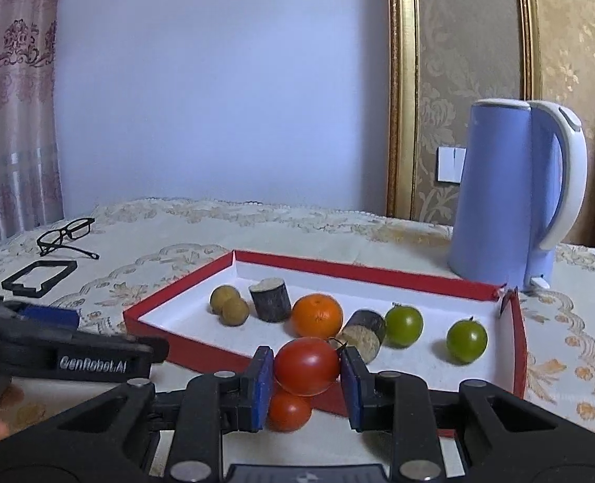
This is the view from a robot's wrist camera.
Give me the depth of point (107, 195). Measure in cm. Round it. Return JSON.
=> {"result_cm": 131}
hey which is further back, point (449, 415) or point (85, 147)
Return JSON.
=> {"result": "point (85, 147)"}
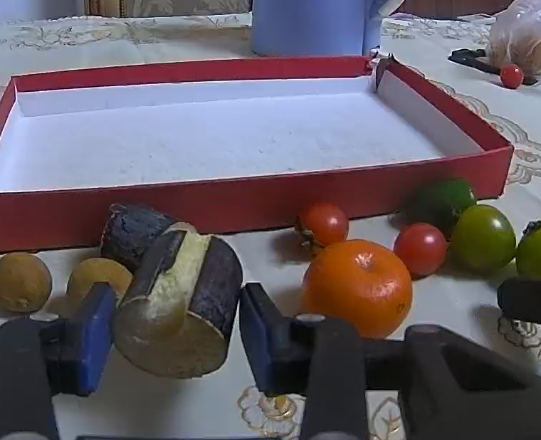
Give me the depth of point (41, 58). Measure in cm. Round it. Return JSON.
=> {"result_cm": 51}
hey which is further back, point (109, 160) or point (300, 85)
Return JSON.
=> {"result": "point (300, 85)"}
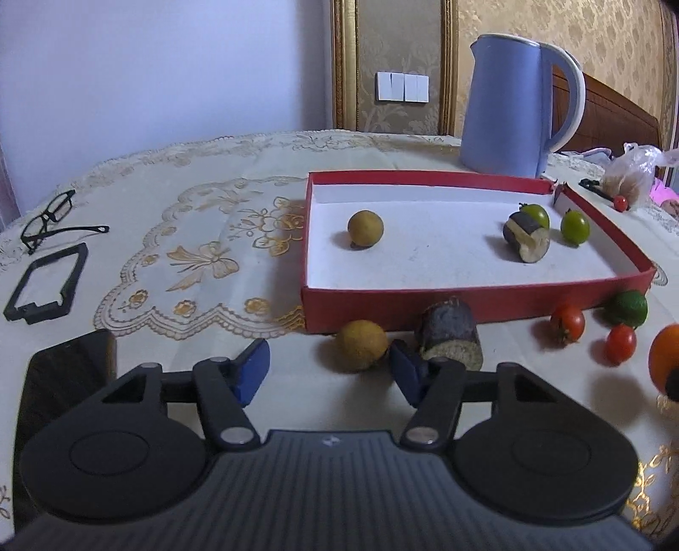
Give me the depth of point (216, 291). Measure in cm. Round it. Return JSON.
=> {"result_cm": 21}
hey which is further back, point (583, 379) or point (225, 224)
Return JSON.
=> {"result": "point (225, 224)"}
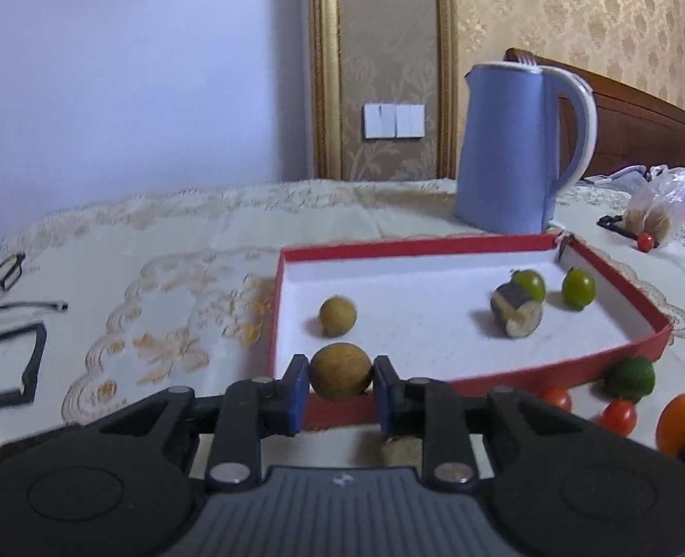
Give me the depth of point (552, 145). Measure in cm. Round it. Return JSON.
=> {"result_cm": 43}
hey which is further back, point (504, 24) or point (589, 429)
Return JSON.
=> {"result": "point (504, 24)"}
